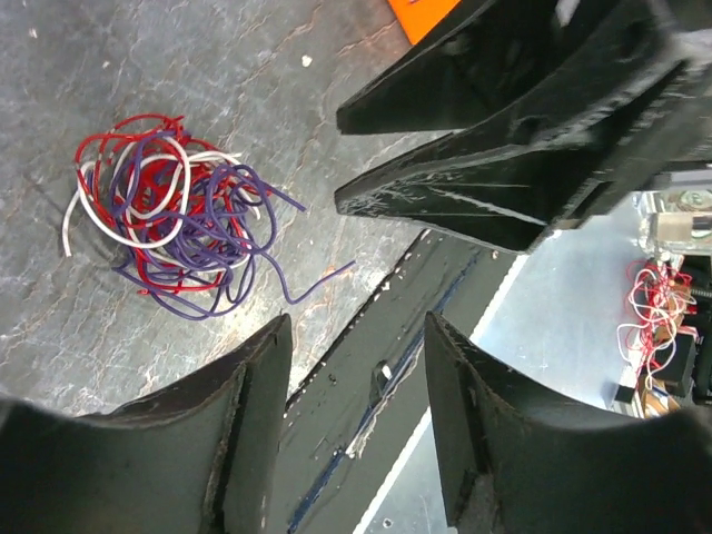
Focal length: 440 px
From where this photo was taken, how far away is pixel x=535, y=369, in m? 0.490 m.
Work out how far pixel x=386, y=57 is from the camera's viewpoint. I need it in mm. 307 mm.
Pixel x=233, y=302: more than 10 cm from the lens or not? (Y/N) Y.
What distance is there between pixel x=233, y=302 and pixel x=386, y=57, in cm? 20.1 cm.
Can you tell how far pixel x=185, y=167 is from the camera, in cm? 16.9 cm.
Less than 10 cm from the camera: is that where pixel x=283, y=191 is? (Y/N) N.
